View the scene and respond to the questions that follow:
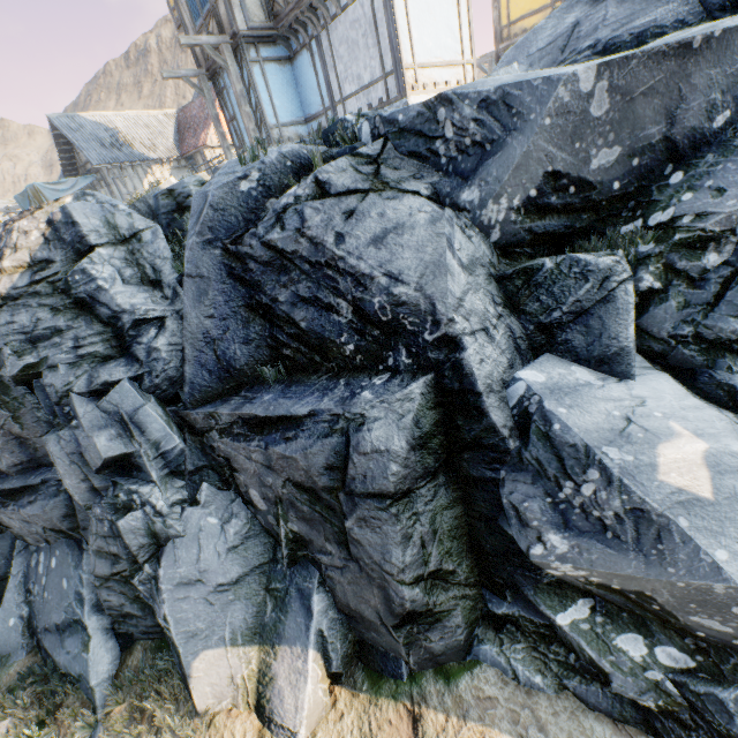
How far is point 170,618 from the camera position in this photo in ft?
19.9

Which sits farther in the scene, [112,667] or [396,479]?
[112,667]

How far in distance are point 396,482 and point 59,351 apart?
6013 millimetres

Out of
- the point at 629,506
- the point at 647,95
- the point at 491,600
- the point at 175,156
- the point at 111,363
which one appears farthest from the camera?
the point at 175,156

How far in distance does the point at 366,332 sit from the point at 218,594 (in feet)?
16.6

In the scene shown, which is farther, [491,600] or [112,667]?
[112,667]

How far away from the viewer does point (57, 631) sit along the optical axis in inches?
280

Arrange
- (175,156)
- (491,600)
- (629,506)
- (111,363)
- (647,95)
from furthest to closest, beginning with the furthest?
(175,156), (111,363), (491,600), (647,95), (629,506)

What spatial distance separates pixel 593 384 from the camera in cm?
499

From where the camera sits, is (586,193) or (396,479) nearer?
(396,479)

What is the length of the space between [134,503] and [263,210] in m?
5.43

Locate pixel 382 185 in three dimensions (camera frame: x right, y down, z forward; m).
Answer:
(0.19, -2.69, 5.39)

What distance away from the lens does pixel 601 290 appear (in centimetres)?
505

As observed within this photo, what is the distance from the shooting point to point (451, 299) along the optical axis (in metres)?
4.83

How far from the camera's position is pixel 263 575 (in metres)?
6.38

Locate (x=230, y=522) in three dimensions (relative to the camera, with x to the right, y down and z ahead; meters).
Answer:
(-2.46, 2.72, 6.53)

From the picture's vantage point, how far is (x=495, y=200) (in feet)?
16.9

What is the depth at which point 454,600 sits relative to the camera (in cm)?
562

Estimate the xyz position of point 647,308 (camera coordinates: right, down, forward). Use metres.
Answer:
(4.12, -0.90, 5.46)

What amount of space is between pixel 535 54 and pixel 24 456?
486 inches

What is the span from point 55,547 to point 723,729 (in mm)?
11395

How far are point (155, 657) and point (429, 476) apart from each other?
20.0 ft

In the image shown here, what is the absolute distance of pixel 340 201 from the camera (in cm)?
538
